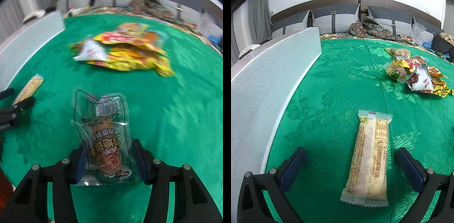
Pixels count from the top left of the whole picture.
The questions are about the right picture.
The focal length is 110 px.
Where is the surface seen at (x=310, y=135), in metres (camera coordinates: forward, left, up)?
(0.129, 0.041, -0.029)

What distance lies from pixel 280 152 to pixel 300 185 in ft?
0.168

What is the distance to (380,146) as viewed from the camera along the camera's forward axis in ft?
0.329

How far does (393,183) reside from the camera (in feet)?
0.271

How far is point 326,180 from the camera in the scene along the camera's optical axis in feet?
0.304

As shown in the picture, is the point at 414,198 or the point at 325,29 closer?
the point at 414,198

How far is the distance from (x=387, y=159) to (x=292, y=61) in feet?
0.689

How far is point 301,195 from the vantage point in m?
0.081

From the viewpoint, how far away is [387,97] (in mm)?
162

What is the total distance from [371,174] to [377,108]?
0.304 feet

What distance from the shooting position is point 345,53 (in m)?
0.300

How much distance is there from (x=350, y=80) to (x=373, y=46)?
26.7 centimetres

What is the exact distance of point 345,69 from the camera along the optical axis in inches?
8.88

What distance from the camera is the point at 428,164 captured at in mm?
87

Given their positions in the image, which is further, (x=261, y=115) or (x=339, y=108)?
(x=339, y=108)

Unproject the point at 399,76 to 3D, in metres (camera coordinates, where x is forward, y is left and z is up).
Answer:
(0.173, -0.108, 0.067)

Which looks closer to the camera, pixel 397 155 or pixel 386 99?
pixel 397 155
